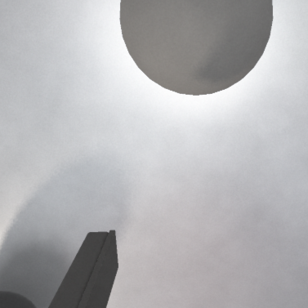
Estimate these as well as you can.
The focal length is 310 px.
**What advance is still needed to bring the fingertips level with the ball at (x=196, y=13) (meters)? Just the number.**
0.014

